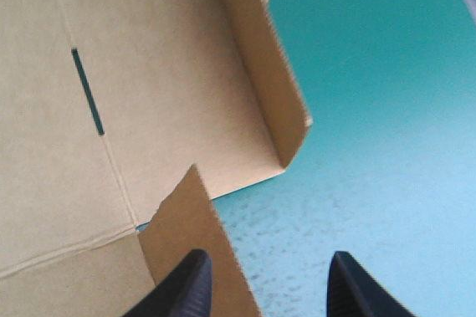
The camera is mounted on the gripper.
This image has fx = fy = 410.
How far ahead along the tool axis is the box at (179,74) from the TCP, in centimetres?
That'd be 18.5 centimetres.

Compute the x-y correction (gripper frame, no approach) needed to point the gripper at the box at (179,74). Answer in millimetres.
The gripper should go 60 millimetres to the left and 35 millimetres up.

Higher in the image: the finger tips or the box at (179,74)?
The box at (179,74) is higher in the image.

